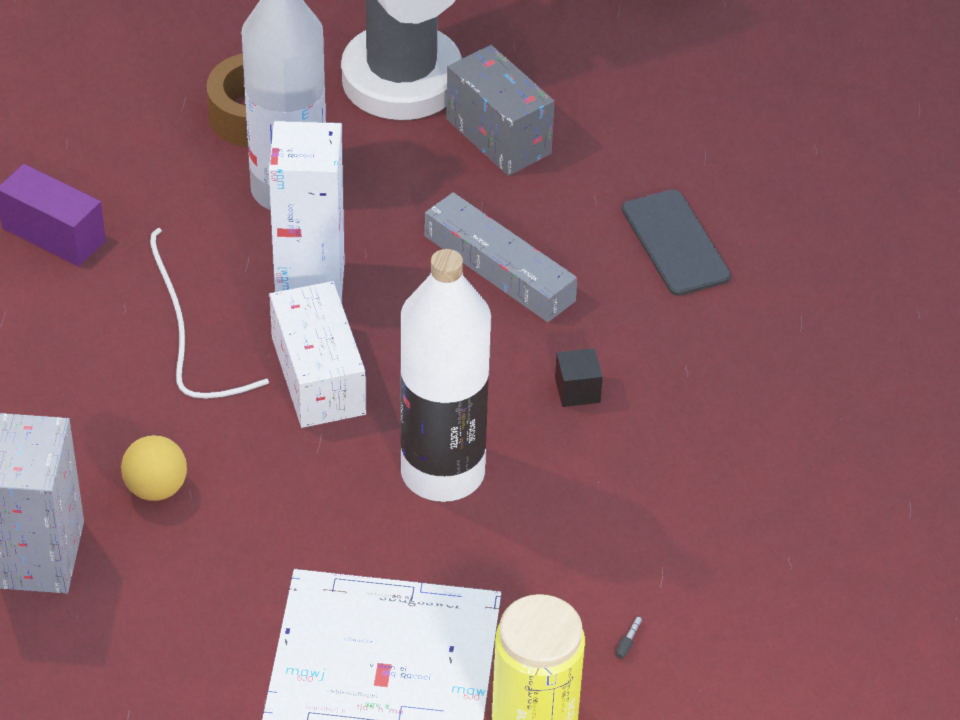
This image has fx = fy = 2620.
For this image, determine the depth of the phone at [676, 242]. Use cm. Just the number. 295
In this picture, how far from the camera is the box at [307, 204], in cm? Just the number. 276
What depth does the camera see the spot at [795, 327] at, in cm? Just the number. 288
More than 600 centimetres between the camera and the cube at [578, 377]? no
Looking at this photo, what's the depth of the spot at [25, 158], in cm? Just the number. 303
